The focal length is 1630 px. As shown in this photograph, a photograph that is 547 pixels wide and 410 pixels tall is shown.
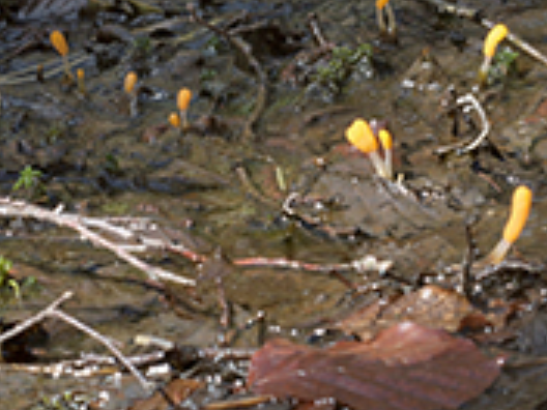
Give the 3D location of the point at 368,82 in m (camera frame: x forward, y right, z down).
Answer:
(4.03, 0.24, -0.30)

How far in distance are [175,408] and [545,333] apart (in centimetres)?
66

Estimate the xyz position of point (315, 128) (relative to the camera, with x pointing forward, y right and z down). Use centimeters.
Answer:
(385, 10, -18)

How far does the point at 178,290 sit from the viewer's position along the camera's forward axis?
10.7 ft

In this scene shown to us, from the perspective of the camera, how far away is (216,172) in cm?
374

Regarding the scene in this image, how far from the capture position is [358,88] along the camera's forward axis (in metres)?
4.01

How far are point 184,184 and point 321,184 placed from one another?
320mm

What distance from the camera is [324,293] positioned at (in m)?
3.19

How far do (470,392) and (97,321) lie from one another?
0.81 metres

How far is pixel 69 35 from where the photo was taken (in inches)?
176

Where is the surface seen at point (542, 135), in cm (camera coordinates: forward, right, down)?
(367, 61, -16)

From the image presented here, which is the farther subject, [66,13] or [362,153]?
[66,13]

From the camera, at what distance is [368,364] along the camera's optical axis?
111 inches

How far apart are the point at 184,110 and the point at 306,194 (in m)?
0.42

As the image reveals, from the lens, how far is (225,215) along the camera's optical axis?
3547mm

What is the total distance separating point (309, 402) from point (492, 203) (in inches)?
32.9

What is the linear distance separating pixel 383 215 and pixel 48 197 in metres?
0.77

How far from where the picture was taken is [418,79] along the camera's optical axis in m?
4.00

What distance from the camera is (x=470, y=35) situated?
163 inches
